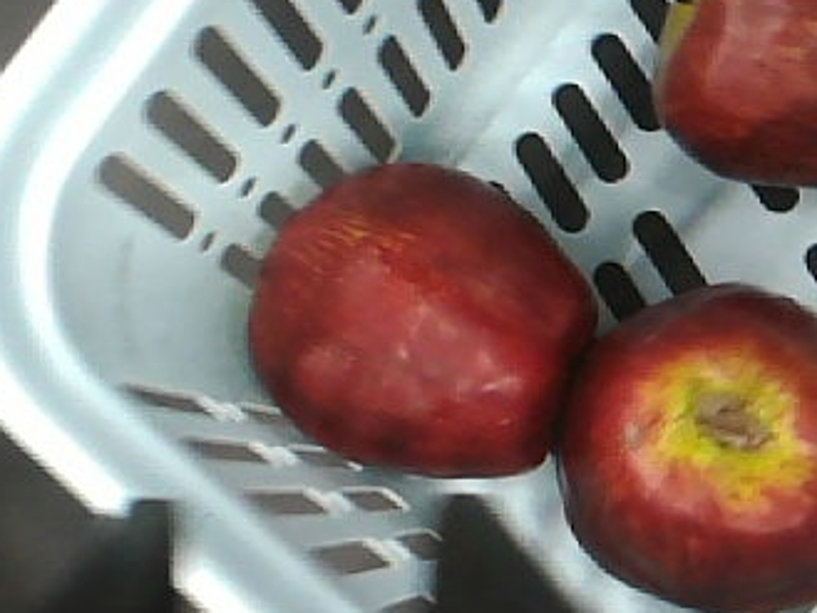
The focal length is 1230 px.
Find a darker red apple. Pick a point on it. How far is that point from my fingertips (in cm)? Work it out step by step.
Where the fingertips would meet: pixel (292, 596), depth ≈ 12.0 cm
Darker red apple: pixel (731, 435), depth ≈ 25.5 cm
Forward = object depth − fingertip depth = 25.5 − 12.0 = 13.5 cm
Right of the fingertips ≈ 9.0 cm
Down from the fingertips ≈ 0.0 cm
Total distance = √(forward² + right² + down²) = √(13.5² + 9.0² + 0.0²) = 16.2 cm
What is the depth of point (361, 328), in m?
0.28
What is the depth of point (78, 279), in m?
0.24
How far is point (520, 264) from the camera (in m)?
0.29
